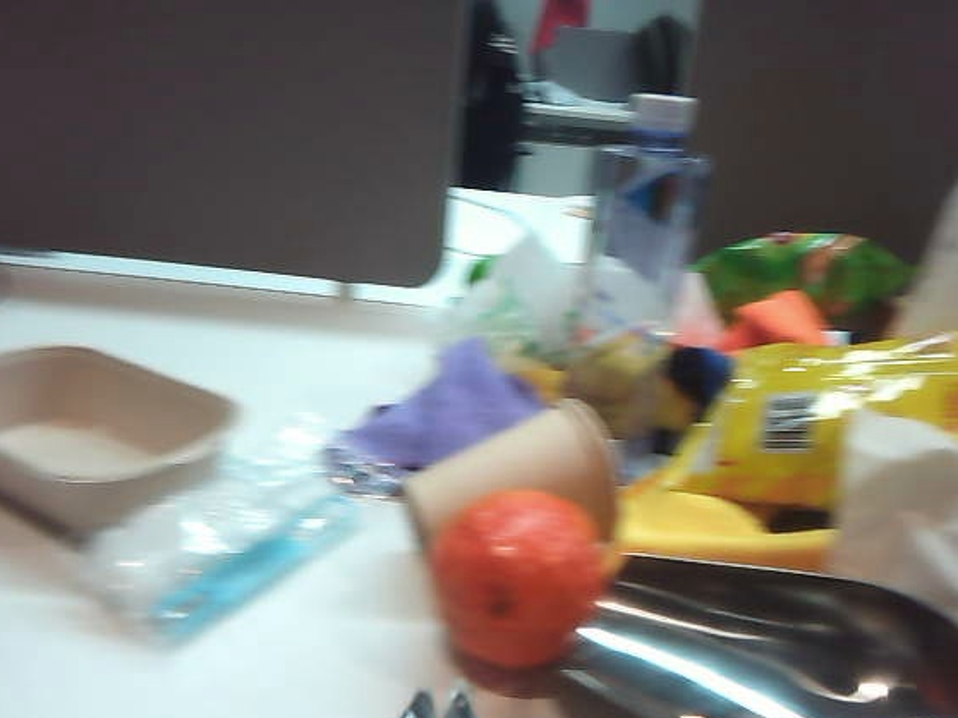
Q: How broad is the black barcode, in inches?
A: Maybe 1.0 inches.
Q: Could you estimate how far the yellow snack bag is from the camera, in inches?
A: The depth is 15.2 inches.
